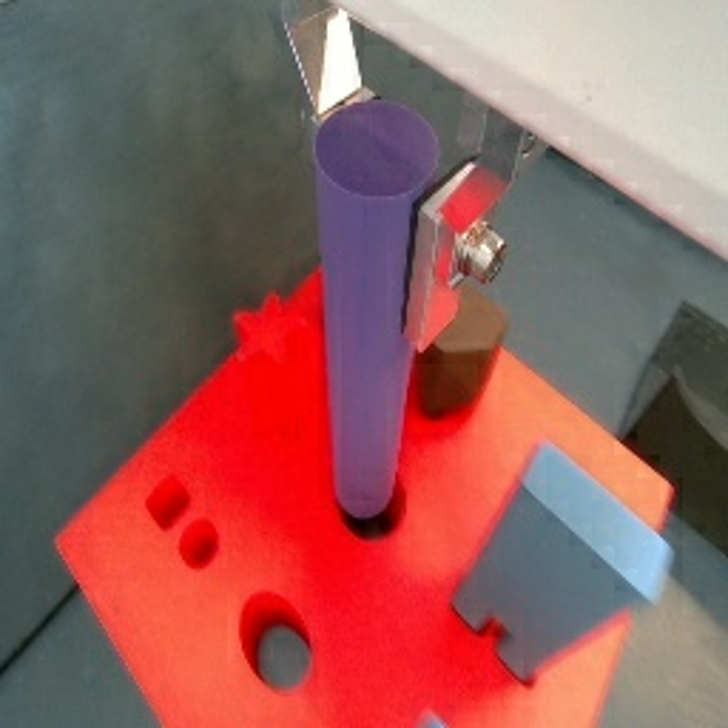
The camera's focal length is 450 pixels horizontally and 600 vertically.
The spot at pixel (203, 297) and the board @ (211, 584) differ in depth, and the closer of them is the board @ (211, 584).
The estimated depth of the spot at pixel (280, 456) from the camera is 9.6in.
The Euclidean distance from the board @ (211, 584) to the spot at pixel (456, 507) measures 4.9in.
